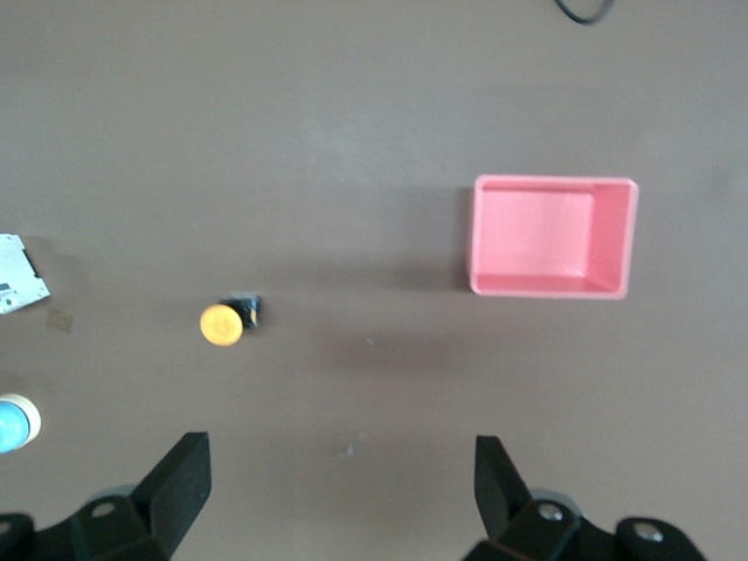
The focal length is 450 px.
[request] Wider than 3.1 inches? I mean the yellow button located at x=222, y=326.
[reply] nope
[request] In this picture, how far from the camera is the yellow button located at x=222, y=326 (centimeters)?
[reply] 42.6 centimeters
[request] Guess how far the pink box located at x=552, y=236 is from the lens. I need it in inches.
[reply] 19.0 inches
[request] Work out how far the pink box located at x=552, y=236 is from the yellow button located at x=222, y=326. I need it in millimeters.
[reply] 350 millimeters
